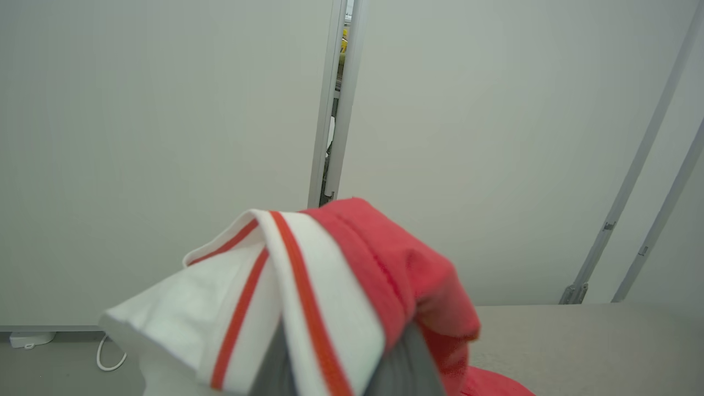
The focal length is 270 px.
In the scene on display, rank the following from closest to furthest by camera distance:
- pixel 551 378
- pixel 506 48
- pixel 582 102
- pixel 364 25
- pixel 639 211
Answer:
pixel 551 378 < pixel 364 25 < pixel 506 48 < pixel 582 102 < pixel 639 211

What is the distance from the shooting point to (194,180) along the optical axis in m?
0.626

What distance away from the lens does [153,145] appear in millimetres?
578

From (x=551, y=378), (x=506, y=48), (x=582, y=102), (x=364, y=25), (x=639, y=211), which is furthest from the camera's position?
(x=639, y=211)

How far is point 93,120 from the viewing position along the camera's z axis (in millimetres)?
533

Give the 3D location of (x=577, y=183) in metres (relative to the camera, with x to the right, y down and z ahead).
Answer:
(0.758, -0.038, 0.862)

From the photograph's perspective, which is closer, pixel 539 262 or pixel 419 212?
pixel 419 212

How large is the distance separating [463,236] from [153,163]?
2.862ft

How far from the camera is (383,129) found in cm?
68.1

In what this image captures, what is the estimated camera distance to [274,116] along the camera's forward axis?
24.29 inches

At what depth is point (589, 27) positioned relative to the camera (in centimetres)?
66.9

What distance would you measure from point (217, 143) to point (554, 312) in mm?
881

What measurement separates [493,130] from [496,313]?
0.472m

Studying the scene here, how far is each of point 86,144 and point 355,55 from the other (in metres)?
0.611

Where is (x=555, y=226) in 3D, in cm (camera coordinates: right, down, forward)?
(72.5, 10.8, 91.8)

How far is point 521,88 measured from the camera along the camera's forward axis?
27.60 inches

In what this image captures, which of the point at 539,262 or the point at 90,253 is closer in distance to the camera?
the point at 90,253

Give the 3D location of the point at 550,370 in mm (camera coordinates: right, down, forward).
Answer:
(337, 292, 427)

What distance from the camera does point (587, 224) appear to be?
3.101 ft

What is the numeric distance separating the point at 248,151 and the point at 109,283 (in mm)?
503

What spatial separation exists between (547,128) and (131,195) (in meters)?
1.106

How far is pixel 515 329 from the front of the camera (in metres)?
0.523

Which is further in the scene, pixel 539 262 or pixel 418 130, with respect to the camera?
pixel 539 262
